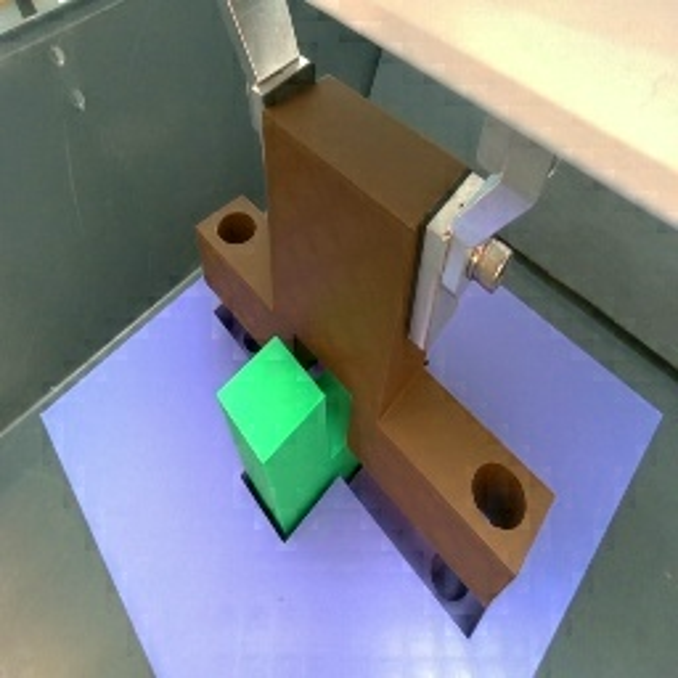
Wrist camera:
**Estimate the distance from the camera to the grip at (x=366, y=165).
[A] 11.4 centimeters
[B] 6.8 centimeters
[C] 4.1 centimeters**
[A] 11.4 centimeters

**Is the gap between the camera and the spot at (x=390, y=271) smaller than 9 centimeters?
[A] Yes
[B] No**
[B] No

**What distance is there between the spot at (x=136, y=509) and the grip at (x=366, y=165)?
[A] 23.9 centimeters
[B] 52.5 centimeters
[C] 35.4 centimeters
[D] 16.1 centimeters**
[D] 16.1 centimeters

**What is the distance between the camera and the spot at (x=136, y=509)?
[A] 73.1 centimeters
[B] 19.3 centimeters
[C] 37.6 centimeters
[D] 9.9 centimeters**
[B] 19.3 centimeters

**Could you check which is nearer to the camera, the spot at (x=327, y=123) or the spot at (x=480, y=478)?
[A] the spot at (x=480, y=478)
[B] the spot at (x=327, y=123)**
[B] the spot at (x=327, y=123)

**Is the distance from the camera to the spot at (x=647, y=517) smaller than the distance from the camera to the spot at (x=337, y=189)?
[A] Yes
[B] No**
[B] No

**What's the camera's distance to the spot at (x=398, y=626)?
[A] 4.5 centimeters
[B] 16.7 centimeters
[C] 8.7 centimeters**
[B] 16.7 centimeters

